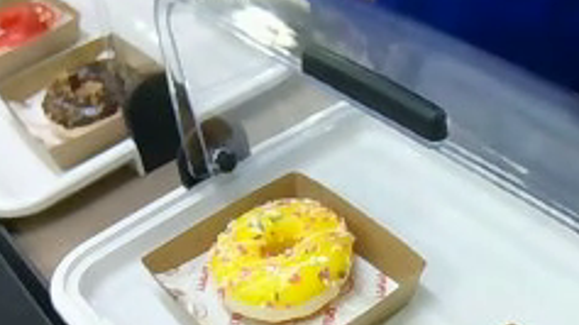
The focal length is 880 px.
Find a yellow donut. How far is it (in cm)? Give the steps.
Position in the image: (282, 260)
Opposite edges: (221, 292), (346, 230)
Apparent size = √((346 − 221)² + (292 − 230)²) = 140 px
Actual size ≈ 8.7 cm
Depth = focal length × actual size / apparent size = 880 × 8.7 / 140 = 54.7 cm
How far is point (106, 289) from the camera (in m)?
0.583
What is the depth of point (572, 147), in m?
0.356
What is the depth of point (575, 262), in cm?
56.6
